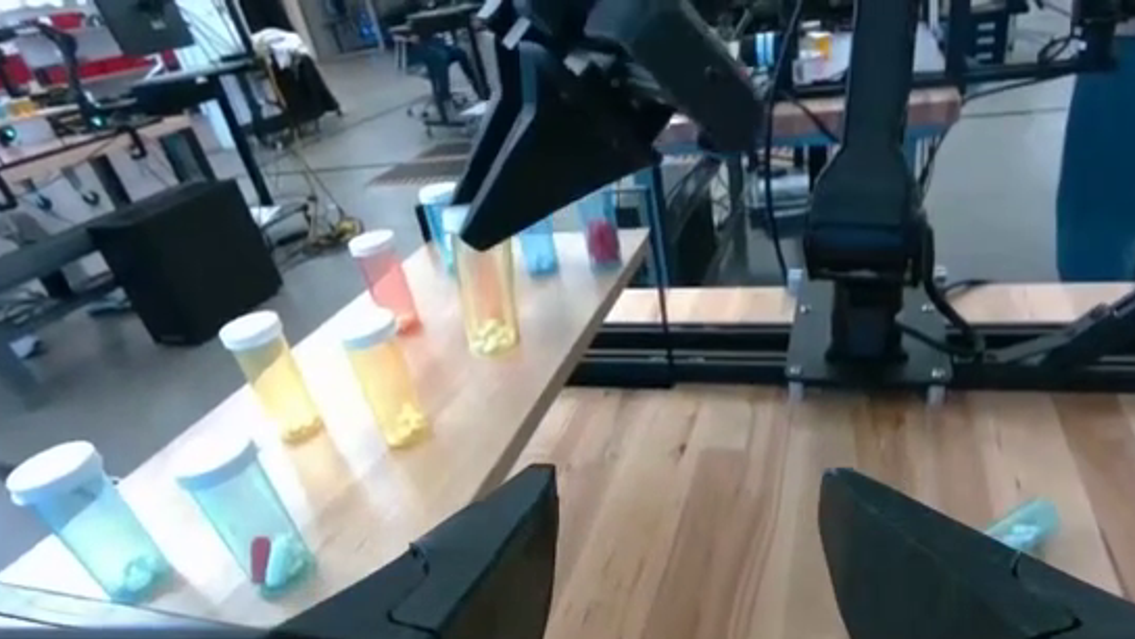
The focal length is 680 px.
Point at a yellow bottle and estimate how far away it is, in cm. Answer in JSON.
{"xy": [374, 353], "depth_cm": 29.2}
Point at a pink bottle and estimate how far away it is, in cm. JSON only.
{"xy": [374, 243], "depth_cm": 39.6}
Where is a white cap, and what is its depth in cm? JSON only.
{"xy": [63, 466], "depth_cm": 23.1}
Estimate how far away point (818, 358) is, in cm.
54.2
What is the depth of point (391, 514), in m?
0.276
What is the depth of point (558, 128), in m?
0.248
